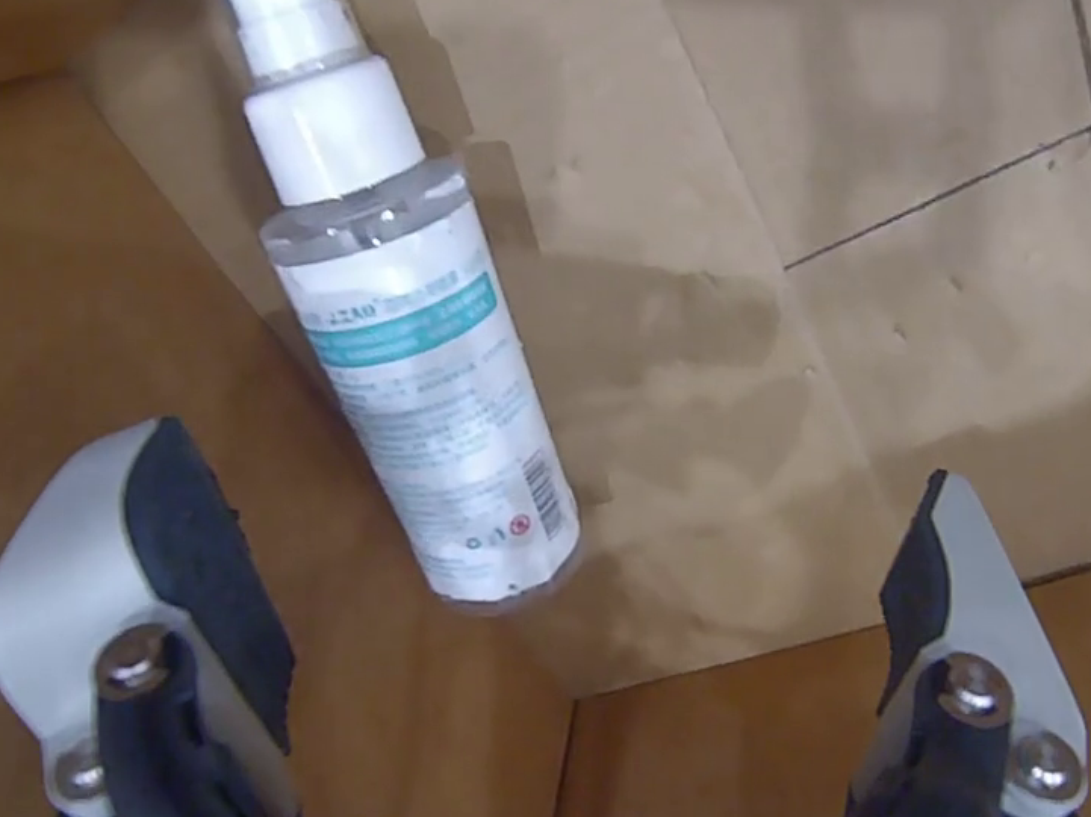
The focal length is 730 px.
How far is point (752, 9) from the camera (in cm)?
12.7
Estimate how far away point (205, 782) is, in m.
0.073
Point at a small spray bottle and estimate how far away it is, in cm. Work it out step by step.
Location: (377, 250)
Endpoints: (281, 278), (475, 211)
Span in pixels = √((475 − 281)² + (278 − 211)²) = 205 px
Real span ≈ 3.7 cm
Distance from the camera = focal length × real span ÷ span in pixels = 730 × 3.7 ÷ 205 = 13.2 cm
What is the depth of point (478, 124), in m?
0.142
